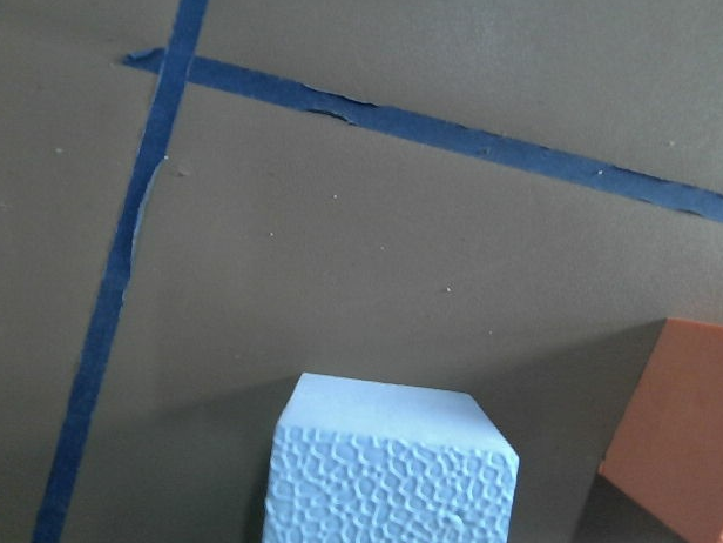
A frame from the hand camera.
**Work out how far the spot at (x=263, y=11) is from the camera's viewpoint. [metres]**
0.190 metres

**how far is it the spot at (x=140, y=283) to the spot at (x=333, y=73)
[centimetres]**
10.0 centimetres

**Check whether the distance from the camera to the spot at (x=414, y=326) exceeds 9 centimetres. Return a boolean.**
True

